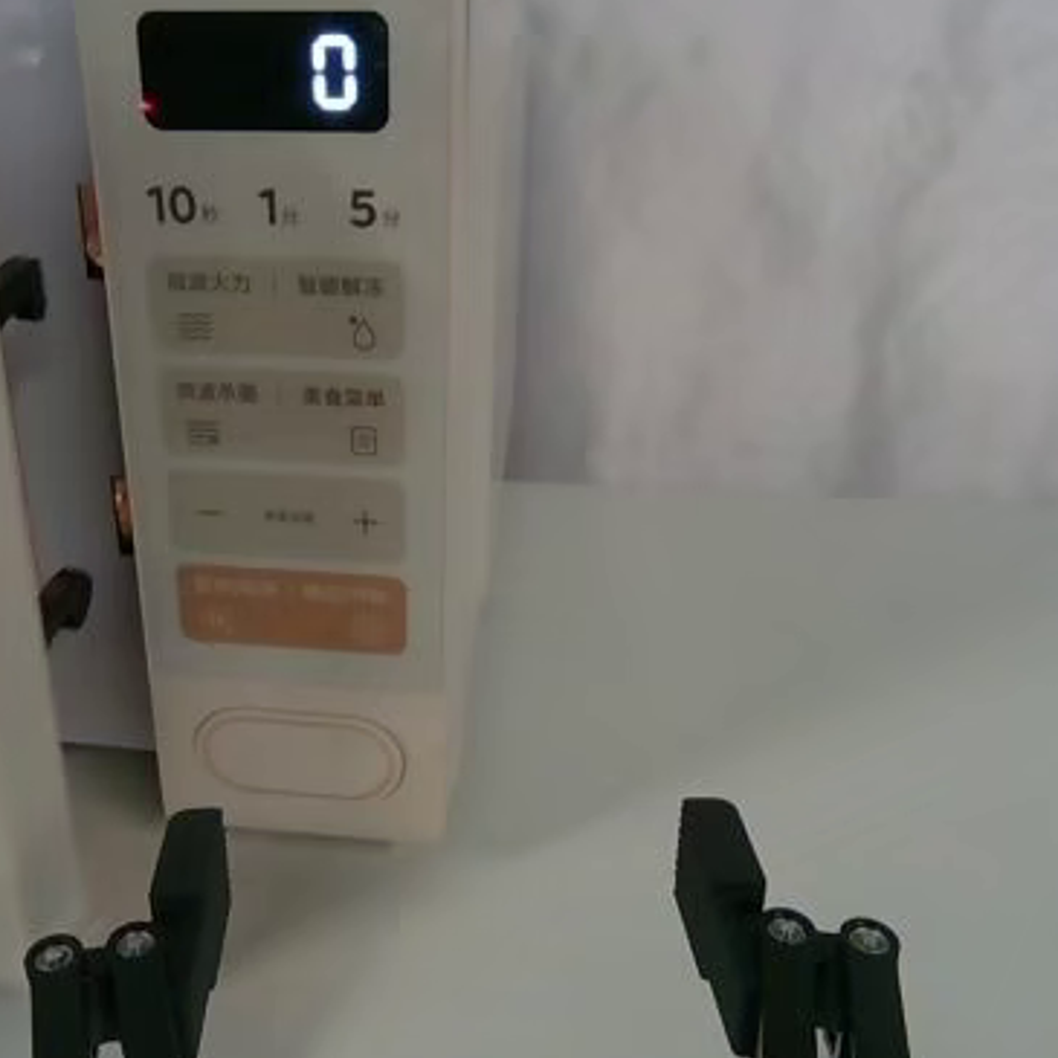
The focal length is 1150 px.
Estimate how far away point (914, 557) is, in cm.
49.7
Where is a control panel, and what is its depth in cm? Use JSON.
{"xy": [302, 334], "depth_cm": 25.8}
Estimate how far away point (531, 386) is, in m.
0.636
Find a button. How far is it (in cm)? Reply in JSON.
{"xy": [302, 755], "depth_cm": 30.8}
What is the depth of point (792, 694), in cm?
40.7
